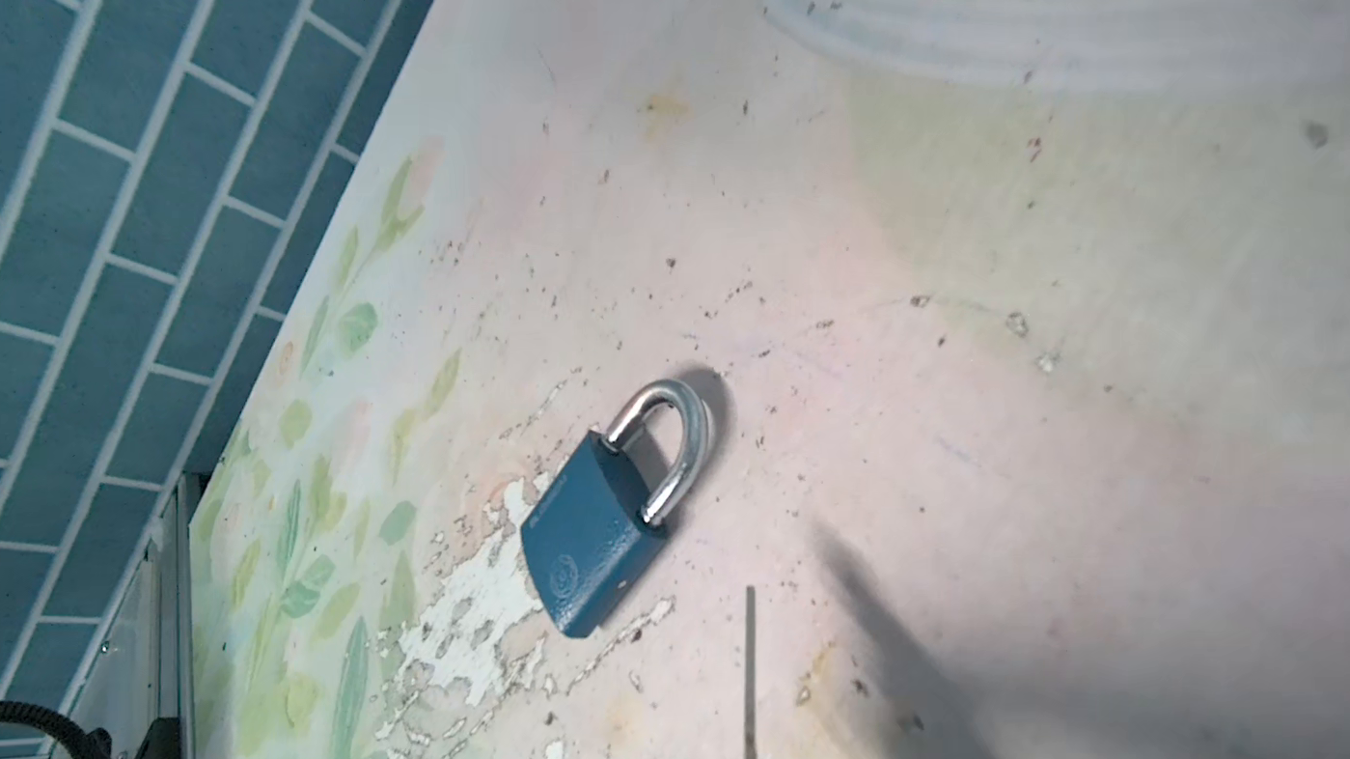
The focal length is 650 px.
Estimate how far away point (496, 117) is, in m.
0.29
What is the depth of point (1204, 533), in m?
0.10
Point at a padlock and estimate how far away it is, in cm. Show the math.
Position in the image: (594, 536)
Edges: (542, 601), (696, 394)
Size in the image = √((696 - 542)² + (601 - 394)²) = 258 px
Real size ≈ 6.3 cm
Distance from the camera = focal length × real size / size in the image = 650 × 6.3 / 258 = 15.9 cm
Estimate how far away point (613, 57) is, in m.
0.24
